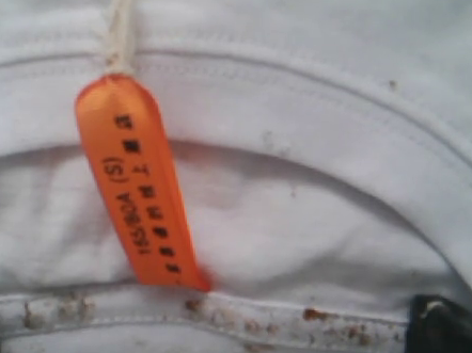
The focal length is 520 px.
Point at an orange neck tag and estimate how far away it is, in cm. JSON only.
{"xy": [127, 149], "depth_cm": 9.7}
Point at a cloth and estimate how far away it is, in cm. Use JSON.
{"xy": [349, 103], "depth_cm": 10.7}
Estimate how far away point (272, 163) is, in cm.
11.0
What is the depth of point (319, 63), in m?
0.106
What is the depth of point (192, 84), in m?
0.107
